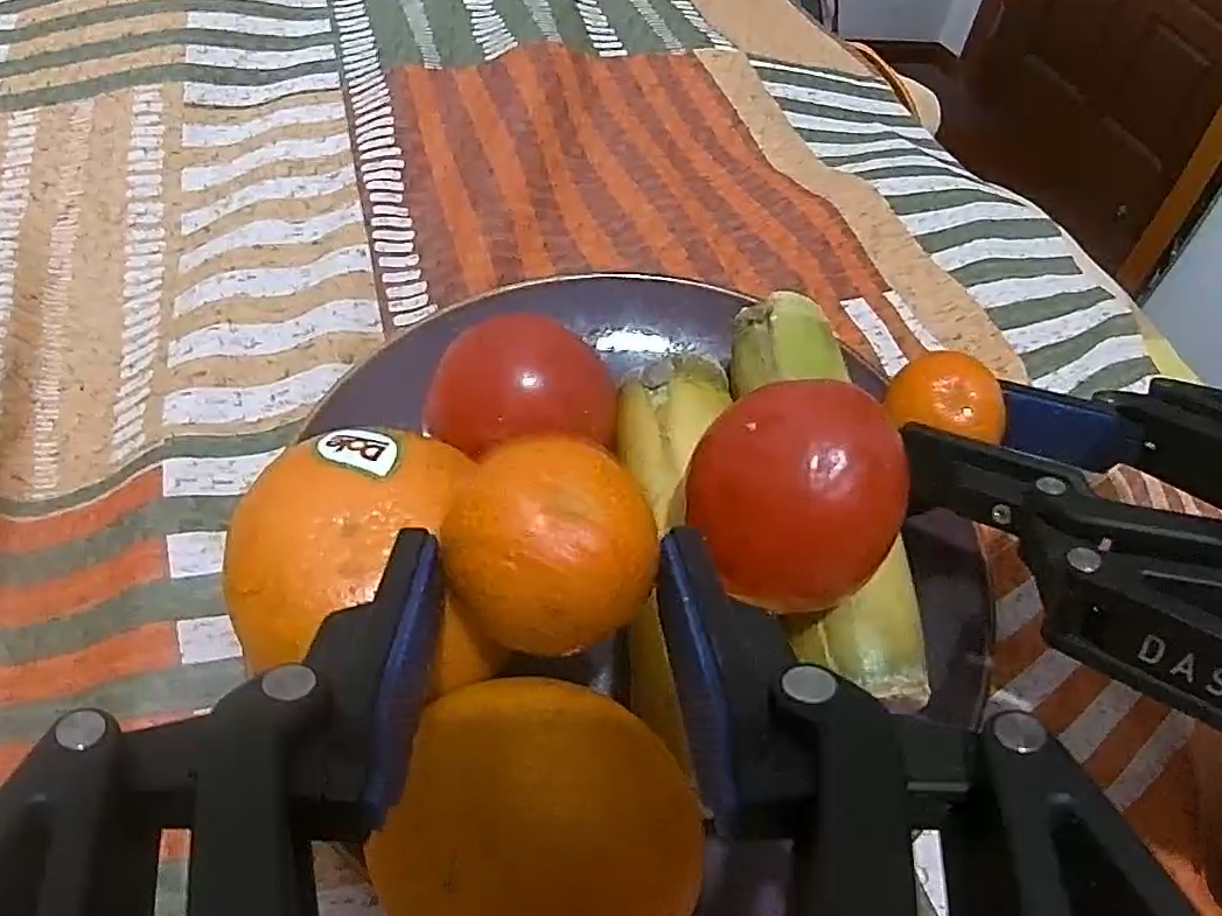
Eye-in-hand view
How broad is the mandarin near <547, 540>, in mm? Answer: I'd estimate 33 mm.
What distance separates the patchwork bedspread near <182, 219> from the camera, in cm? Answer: The depth is 25.4 cm.
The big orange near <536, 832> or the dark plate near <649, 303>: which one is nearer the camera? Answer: I'd say the big orange.
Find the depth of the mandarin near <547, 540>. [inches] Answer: 4.0 in from the camera.
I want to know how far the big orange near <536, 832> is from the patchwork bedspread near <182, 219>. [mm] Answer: That's roughly 253 mm.
